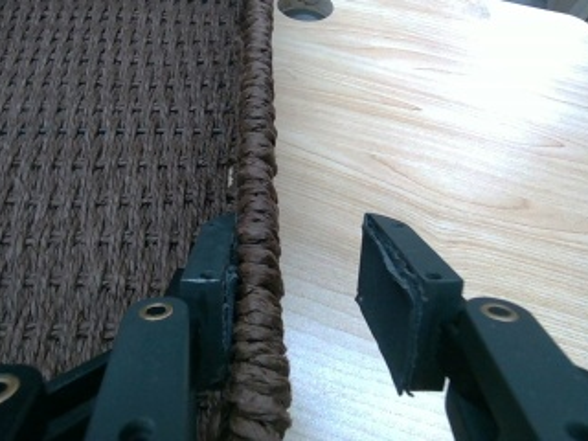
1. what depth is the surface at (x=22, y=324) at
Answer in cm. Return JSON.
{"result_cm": 16.6}
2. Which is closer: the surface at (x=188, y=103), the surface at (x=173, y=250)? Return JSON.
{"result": "surface at (x=173, y=250)"}
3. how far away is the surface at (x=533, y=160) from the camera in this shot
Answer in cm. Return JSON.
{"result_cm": 27.0}
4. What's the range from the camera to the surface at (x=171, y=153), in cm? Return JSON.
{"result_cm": 22.4}
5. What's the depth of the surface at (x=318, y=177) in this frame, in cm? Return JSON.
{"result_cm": 24.6}
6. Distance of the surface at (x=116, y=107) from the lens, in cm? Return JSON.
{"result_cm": 23.9}
